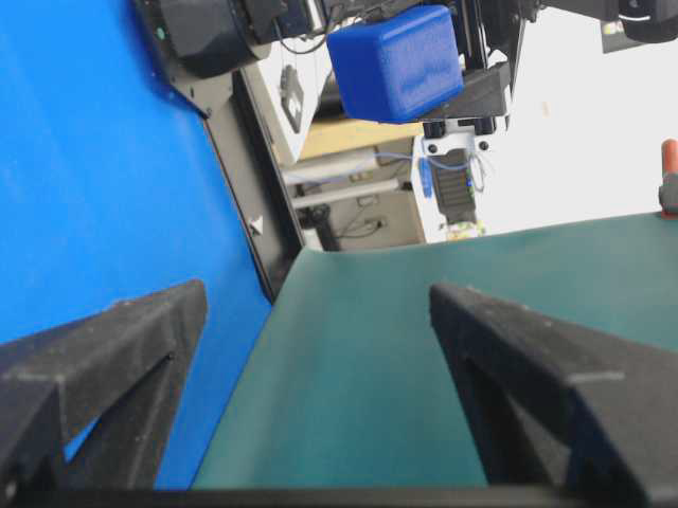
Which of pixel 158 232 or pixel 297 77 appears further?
pixel 297 77

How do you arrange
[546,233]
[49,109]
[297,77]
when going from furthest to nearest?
[297,77]
[546,233]
[49,109]

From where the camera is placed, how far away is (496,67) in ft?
1.157

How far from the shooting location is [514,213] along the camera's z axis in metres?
2.280

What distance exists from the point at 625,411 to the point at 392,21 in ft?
0.731

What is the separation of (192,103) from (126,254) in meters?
0.193

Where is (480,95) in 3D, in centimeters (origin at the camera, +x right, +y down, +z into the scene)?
(7.4, -8.4, 34.8)

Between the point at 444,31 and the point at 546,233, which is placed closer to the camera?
the point at 444,31

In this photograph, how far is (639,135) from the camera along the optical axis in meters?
2.112

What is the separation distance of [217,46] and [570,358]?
2.091ft

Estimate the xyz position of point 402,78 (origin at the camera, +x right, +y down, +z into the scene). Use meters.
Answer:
(0.027, -0.073, 0.274)

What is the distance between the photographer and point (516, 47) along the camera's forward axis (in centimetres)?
37.7

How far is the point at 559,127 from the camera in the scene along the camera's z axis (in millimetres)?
2158

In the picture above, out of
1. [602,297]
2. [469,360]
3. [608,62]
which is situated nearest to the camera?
[469,360]

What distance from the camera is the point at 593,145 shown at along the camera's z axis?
7.064 feet

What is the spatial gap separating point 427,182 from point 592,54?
64.3 cm

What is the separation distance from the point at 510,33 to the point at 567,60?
1.885m

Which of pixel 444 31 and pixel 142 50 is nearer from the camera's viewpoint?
pixel 444 31

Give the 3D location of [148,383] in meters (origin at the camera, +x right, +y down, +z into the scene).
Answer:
(-0.035, 0.023, 0.132)

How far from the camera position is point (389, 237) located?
2.511 meters

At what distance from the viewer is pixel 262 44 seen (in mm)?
703

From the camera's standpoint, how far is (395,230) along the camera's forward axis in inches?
98.19

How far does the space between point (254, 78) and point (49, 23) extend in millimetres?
504
